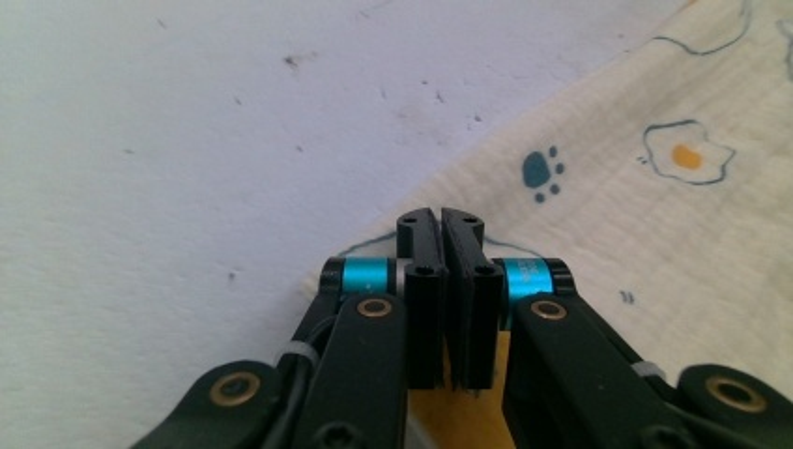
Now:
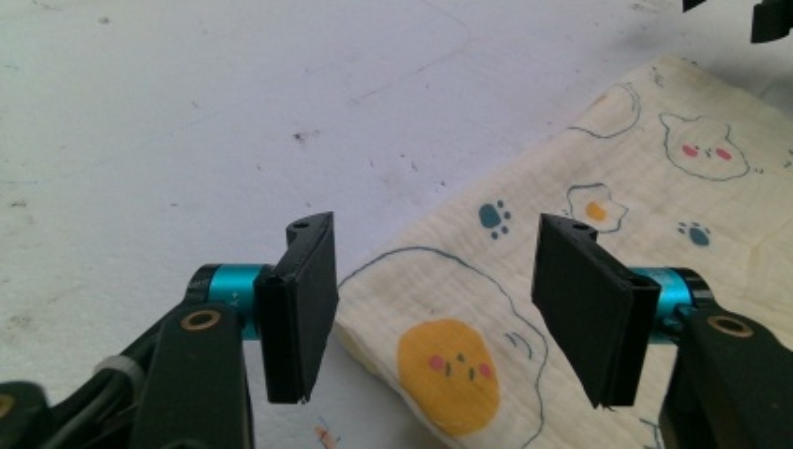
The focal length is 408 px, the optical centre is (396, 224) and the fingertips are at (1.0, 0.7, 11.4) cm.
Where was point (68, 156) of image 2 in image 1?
[4, 92]
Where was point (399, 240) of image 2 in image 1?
[417, 200]
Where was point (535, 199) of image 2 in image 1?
[600, 144]
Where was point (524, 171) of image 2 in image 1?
[590, 102]
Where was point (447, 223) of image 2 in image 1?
[479, 182]
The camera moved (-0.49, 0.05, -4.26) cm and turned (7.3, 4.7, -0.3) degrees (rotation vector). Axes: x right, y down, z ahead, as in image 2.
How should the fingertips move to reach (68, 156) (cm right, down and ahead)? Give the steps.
In image 1: (4, 92)
Lens distortion: small
Corrected for the turn = (4, 92) rotated by (-7.3, -4.7, 0.3) degrees = (-50, 136)
Shift in x = -50 − 68 = -118 px
Pixels from centre = -50 − 396 = -446 px
Depth = (focal length × move right − pixels from centre × move ahead) ÷ shift = (408 × (-0.49) − (-446) × (-4.26)) ÷ (-118) = (-199.92 − 1899.96) ÷ (-118) = -2099.88 ÷ (-118) = 17.8 cm
Right of the camera ≈ -14.5 cm
Down from the camera ≈ -3.0 cm
Offset = (right, down, depth) − fingertips = (-14.5, -3.0, 17.8) − (1.0, 0.7, 11.4) = (-15.5, -3.7, 6.4) cm
Between the fingers? no
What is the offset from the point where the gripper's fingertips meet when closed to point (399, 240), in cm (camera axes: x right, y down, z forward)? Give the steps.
In image 1: (417, 200)
Lens distortion: small
Corrected for the turn = (417, 200) rotated by (-7.3, -4.7, 0.3) degrees = (383, 252)
Shift in x = 383 − 399 = -16 px
Pixels from centre = 383 − 396 = -13 px
Depth = (focal length × move right − pixels from centre × move ahead) ÷ shift = (408 × (-0.49) − (-13) × (-4.26)) ÷ (-16) = (-199.92 − 55.38) ÷ (-16) = -255.3 ÷ (-16) = 16.0 cm
Right of the camera = (x − centre x) × depth ÷ focal length = (399 − 396) × 16.0 ÷ 408 = 0.1 cm
Down from the camera = (y − centre y) × depth ÷ focal length = (240 − 224) × 16.0 ÷ 408 = 0.6 cm
Offset = (right, down, depth) − fingertips = (0.1, 0.6, 16.0) − (1.0, 0.7, 11.4) = (-0.9, -0.1, 4.6) cm
Between the fingers? no
